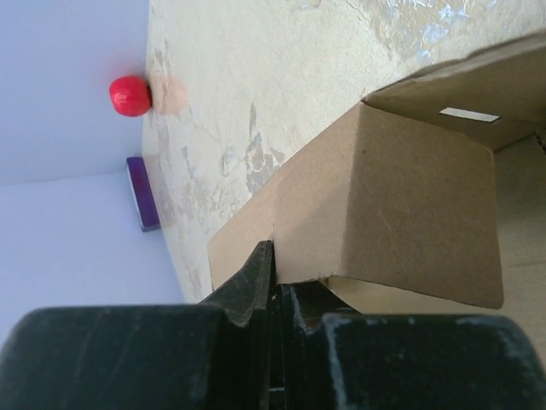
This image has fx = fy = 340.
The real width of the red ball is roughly seven centimetres.
